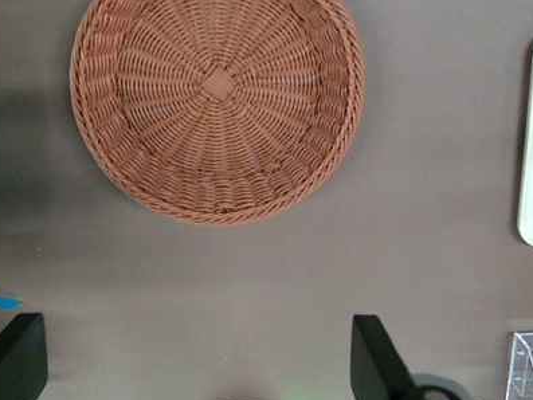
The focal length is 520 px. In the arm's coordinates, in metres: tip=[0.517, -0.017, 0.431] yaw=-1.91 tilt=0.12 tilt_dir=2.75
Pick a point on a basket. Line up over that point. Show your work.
Basket: at (218, 79)
Going straight down, the gripper lands at: (229, 94)
Offset right in the picture ≈ -0.012 m
Offset up in the picture ≈ 0.016 m
Picture right, in the arm's axes = (cos(yaw), sin(yaw)) = (cos(-1.91), sin(-1.91)) = (-0.333, -0.943)
Picture up, in the arm's axes = (-sin(yaw), cos(yaw)) = (0.943, -0.333)
Move = offset right × picture right + offset up × picture up = -0.012 × (-0.333, -0.943) + 0.016 × (0.943, -0.333) = (0.019, 0.006) m
Target = tip + move = (0.517, -0.017) + (0.019, 0.006) = (0.536, -0.011) m
Length of the move = √(0.019² + 0.006²) = 0.01992 m
Lined up before moving (within 0.02 m)? 0.01992 < 0.02, so yes
